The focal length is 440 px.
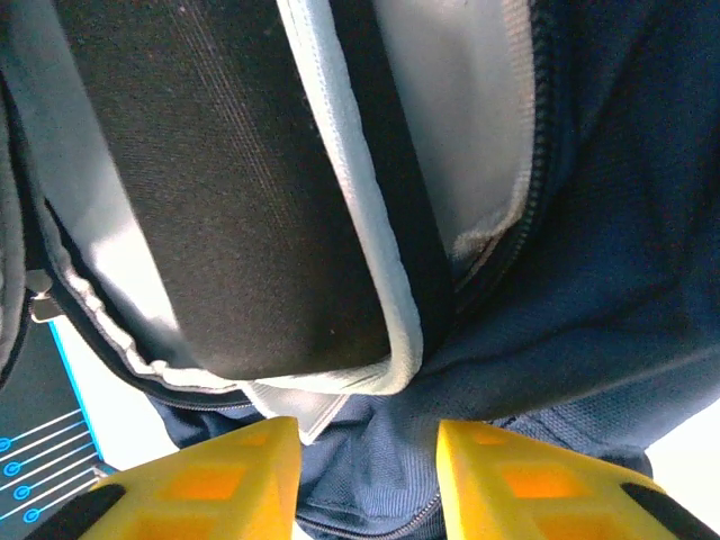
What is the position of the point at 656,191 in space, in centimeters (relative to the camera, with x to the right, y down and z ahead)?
(5.0, -1.4, 7.4)

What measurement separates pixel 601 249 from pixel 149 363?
0.18 metres

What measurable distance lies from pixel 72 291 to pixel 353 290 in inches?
6.83

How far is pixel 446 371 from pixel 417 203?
0.04 meters

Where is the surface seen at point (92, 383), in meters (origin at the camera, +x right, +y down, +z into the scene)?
(-0.340, 0.137, 0.552)

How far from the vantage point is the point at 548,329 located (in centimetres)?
8.6

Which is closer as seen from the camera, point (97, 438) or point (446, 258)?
point (446, 258)

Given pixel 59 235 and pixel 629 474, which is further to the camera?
pixel 59 235

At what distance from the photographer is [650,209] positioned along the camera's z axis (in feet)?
0.25

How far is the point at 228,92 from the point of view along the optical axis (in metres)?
0.08

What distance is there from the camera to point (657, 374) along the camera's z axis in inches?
3.16

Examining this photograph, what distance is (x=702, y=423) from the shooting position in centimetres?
13.4

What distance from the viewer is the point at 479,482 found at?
0.223ft

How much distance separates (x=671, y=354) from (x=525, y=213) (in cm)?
3.5

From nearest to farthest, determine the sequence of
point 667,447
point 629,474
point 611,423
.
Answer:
point 629,474, point 611,423, point 667,447

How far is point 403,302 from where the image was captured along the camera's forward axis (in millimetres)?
82

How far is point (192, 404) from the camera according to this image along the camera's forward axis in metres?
0.17

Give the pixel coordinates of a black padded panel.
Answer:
(225, 191)
